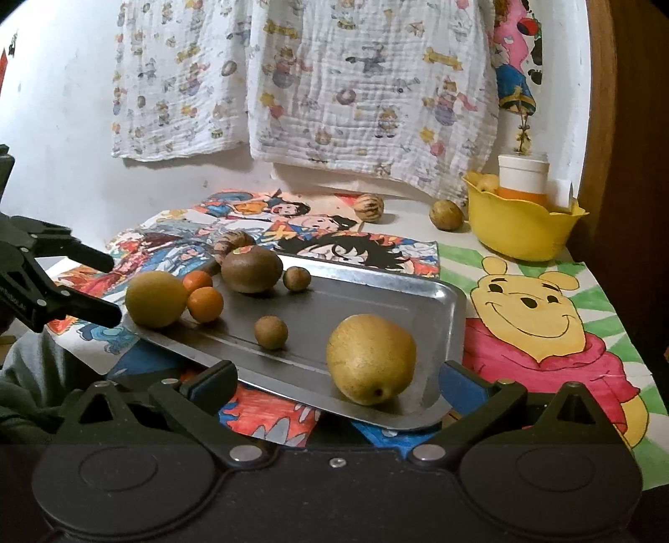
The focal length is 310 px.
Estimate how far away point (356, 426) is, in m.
0.175
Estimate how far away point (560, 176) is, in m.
0.467
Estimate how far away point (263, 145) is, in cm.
53.1
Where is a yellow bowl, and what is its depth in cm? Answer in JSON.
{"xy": [519, 229], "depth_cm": 37.2}
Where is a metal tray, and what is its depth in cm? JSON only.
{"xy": [428, 308], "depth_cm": 30.1}
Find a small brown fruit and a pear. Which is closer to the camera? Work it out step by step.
Small brown fruit: pixel (270, 331), depth ≈ 23.8 cm
Pear: pixel (370, 355), depth ≈ 16.5 cm
Comparison: 16.5 < 23.8
Answer: pear
